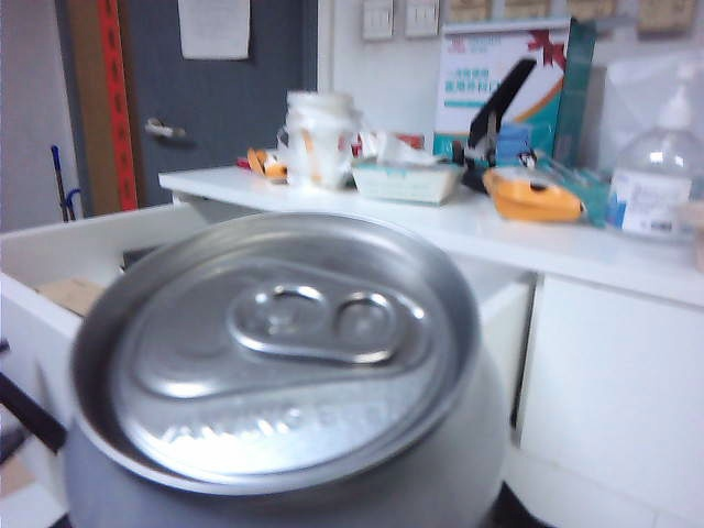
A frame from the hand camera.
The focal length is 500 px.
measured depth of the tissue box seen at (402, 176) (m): 0.6
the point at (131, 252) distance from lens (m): 0.7
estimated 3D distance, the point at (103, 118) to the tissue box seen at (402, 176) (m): 1.6
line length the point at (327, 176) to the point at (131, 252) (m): 0.3
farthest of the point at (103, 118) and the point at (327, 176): point at (103, 118)
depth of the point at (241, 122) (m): 1.5
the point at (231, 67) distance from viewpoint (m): 1.5
